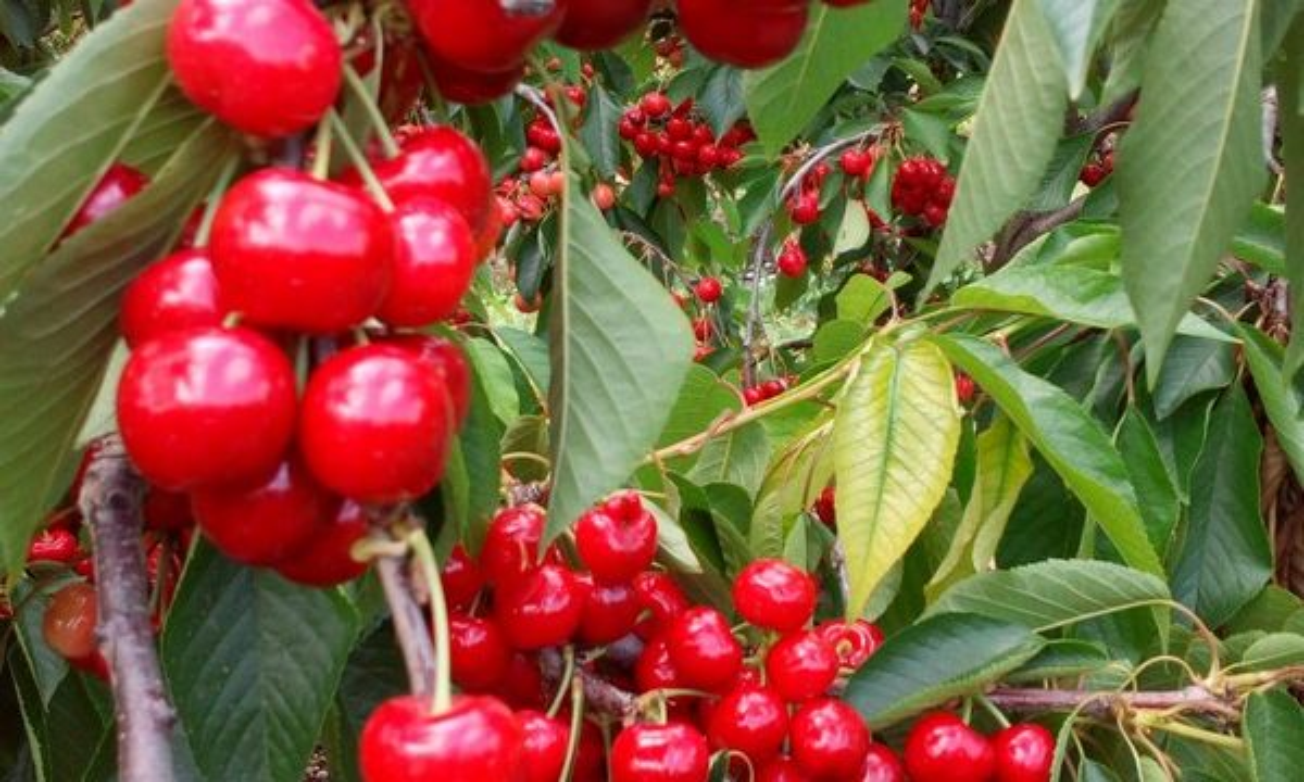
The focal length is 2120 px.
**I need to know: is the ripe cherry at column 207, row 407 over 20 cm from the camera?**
yes

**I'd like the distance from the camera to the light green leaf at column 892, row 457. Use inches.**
22.6 in

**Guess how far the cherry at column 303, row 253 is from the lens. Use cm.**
30.2 cm

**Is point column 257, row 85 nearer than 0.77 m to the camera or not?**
yes

